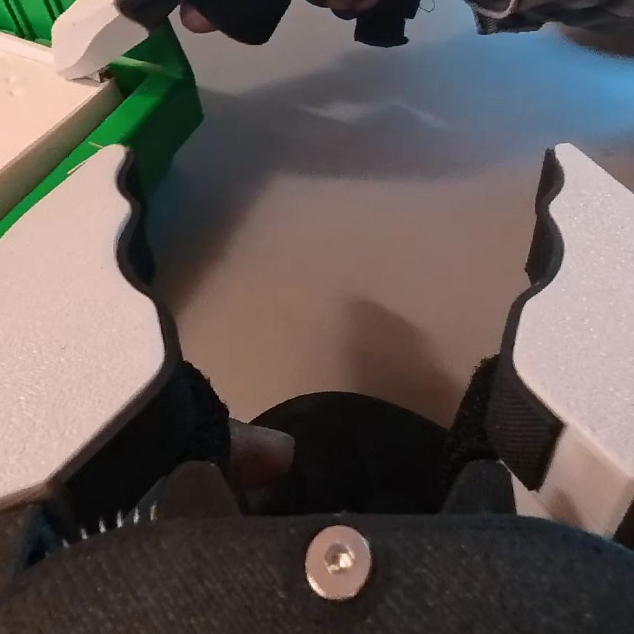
Between point [184, 234] and point [114, 378], the one closer to the camera is point [114, 378].
Between point [432, 350] and point [40, 290], the one closer to the camera is point [40, 290].
Between point [304, 351] and point [470, 476], the one closer to the camera is point [470, 476].
